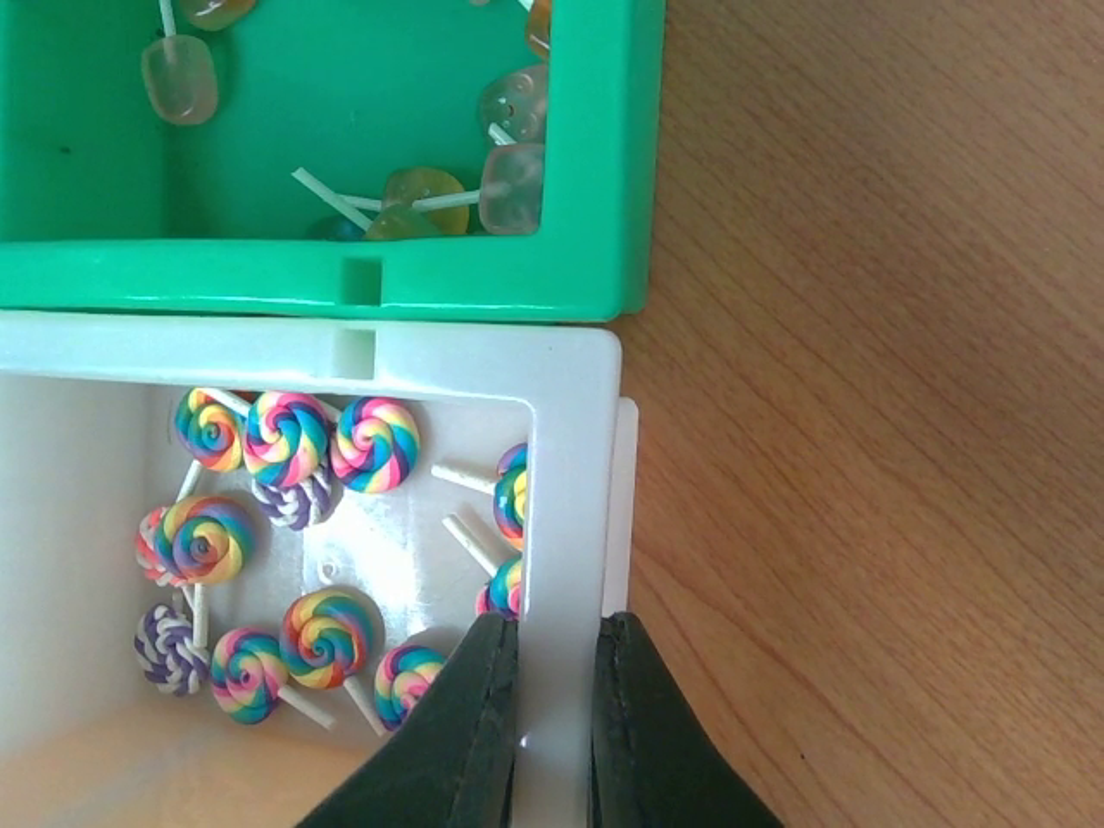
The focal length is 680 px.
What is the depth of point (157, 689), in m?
0.19
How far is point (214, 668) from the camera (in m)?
0.18
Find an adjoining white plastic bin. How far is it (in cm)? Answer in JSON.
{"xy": [97, 751], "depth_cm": 17.0}
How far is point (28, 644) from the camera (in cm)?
16.7
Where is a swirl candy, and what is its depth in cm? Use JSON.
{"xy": [285, 426], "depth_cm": 16.8}
